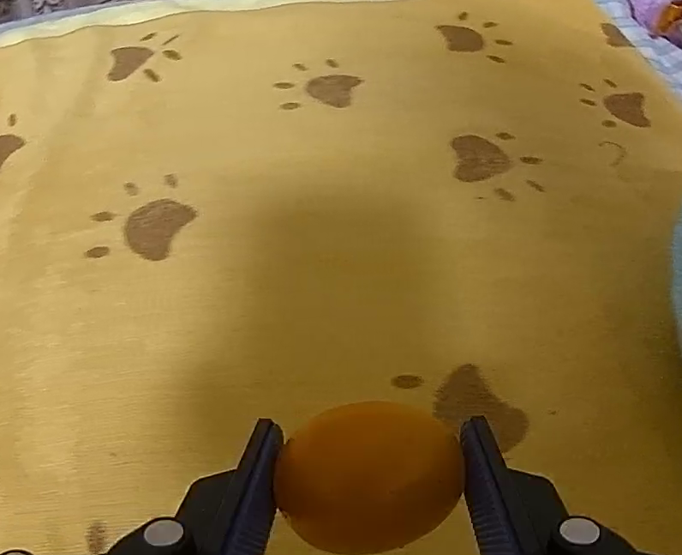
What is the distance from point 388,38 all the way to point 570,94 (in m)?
0.151

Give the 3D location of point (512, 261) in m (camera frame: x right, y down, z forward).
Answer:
(0.087, -0.009, 0.259)

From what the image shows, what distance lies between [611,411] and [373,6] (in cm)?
38.1

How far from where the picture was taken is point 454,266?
0.258 m

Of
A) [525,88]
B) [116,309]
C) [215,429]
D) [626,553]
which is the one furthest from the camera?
[525,88]

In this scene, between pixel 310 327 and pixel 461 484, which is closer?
pixel 461 484

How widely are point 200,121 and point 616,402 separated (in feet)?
0.948

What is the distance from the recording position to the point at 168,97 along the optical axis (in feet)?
1.103

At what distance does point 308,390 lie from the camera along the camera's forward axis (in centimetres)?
21.7

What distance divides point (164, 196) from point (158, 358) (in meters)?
0.103

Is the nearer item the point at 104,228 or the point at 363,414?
the point at 363,414

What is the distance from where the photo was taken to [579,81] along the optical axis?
1.231ft

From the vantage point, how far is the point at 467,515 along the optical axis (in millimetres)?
185

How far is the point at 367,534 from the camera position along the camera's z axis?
0.339 feet

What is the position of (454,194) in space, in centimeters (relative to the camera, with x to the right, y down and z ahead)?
(6.3, -4.7, 28.9)

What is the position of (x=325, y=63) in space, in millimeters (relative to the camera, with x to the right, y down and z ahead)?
(-13, -159, 371)

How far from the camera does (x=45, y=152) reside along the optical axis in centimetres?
30.1

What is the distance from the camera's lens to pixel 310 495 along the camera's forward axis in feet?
0.335

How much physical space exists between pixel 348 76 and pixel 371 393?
24.2 cm

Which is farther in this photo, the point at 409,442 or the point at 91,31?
the point at 91,31

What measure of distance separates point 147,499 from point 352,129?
9.57 inches

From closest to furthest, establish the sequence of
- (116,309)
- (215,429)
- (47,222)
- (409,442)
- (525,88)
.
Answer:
(409,442), (215,429), (116,309), (47,222), (525,88)

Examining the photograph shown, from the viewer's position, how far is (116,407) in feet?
0.670
